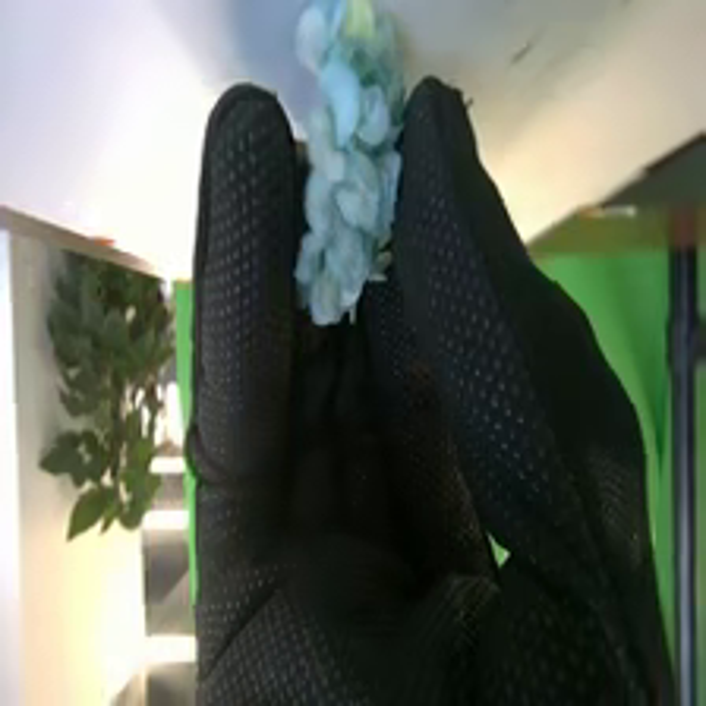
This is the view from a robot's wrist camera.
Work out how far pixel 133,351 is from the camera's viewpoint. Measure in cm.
265.4 cm

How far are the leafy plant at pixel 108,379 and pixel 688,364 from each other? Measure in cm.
314.4 cm

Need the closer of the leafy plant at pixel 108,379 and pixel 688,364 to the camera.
pixel 688,364

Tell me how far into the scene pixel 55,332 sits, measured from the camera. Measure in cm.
249.5 cm

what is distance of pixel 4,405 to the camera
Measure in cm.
228.4 cm

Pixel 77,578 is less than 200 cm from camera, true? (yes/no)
no

